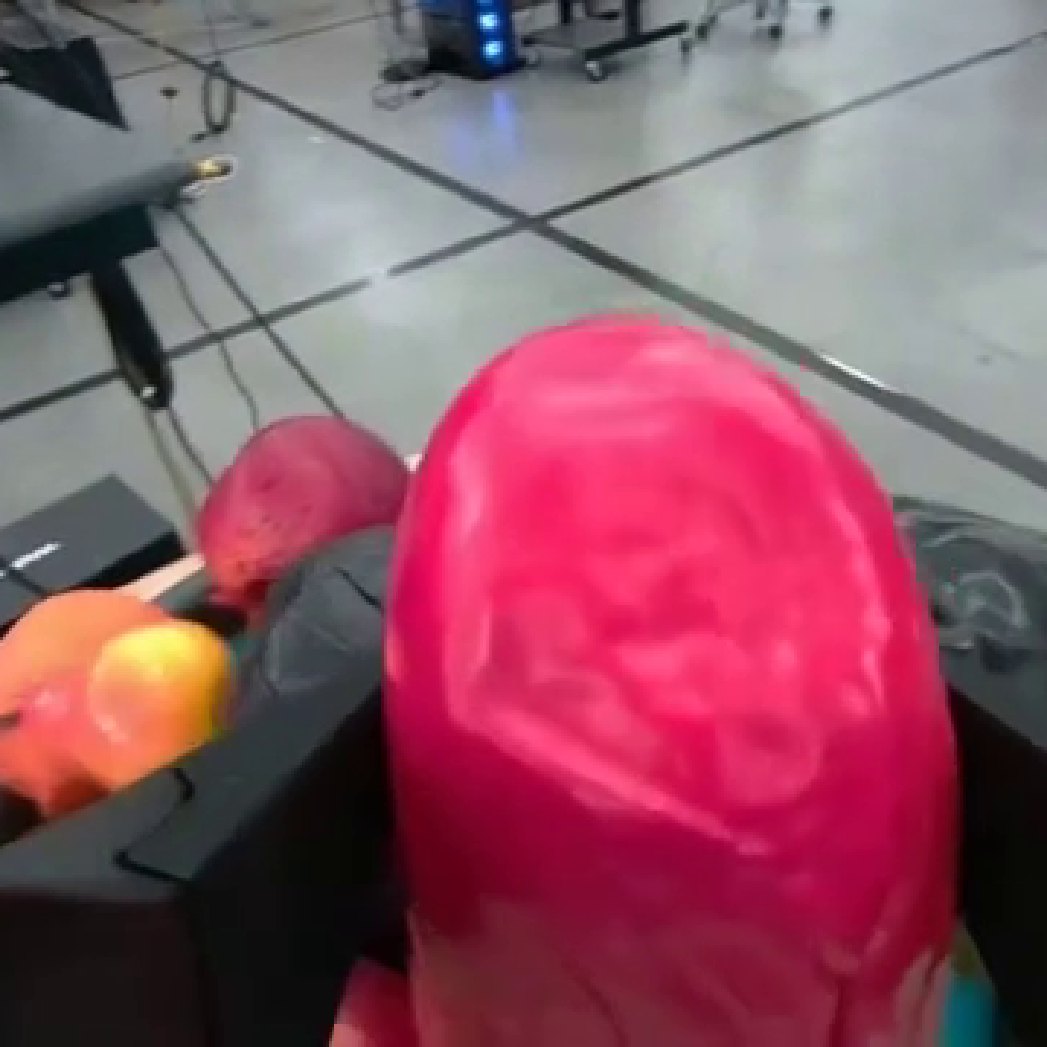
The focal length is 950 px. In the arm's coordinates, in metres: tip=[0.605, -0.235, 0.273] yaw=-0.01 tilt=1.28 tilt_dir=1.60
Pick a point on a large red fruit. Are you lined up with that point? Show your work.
Large red fruit: at (652, 670)
Going straight down, the gripper lands at: (661, 692)
Offset right in the image ≈ -0.001 m
Offset up in the image ≈ -0.023 m, after correcting for the viewing angle (in raw pixels, the point is above the landing spot)
Image right, in the arm's axes = (cos(yaw), sin(yaw)) = (cos(-0.01), sin(-0.01)) = (1.000, -0.010)
Image up, in the arm's axes = (-sin(yaw), cos(yaw)) = (0.010, 1.000)
Move = offset right × image right + offset up × image up = -0.001 × (1.000, -0.010) + (-0.023) × (0.010, 1.000) = (-0.001, -0.023) m
Target = tip + move = (0.605, -0.235) + (-0.001, -0.023) = (0.604, -0.258) m
Distance to move = √((-0.001)² + (-0.023)²) = 0.023 m
Lined up (within 0.02 m)? 0.023 ≥ 0.02, so no
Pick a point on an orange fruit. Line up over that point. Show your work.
Orange fruit: at (100, 699)
Going straight down, the gripper lands at: (661, 692)
Offset right in the image ≈ -0.091 m
Offset up in the image ≈ 0.030 m
Image right, in the arm's axes = (cos(yaw), sin(yaw)) = (cos(-0.01), sin(-0.01)) = (1.000, -0.010)
Image up, in the arm's axes = (-sin(yaw), cos(yaw)) = (0.010, 1.000)
Move = offset right × image right + offset up × image up = -0.091 × (1.000, -0.010) + 0.030 × (0.010, 1.000) = (-0.091, 0.031) m
Target = tip + move = (0.605, -0.235) + (-0.091, 0.031) = (0.514, -0.204) m
Distance to move = √((-0.091)² + 0.031²) = 0.096 m
Lined up to begin with (within 0.02 m)? 0.096 ≥ 0.02, so no
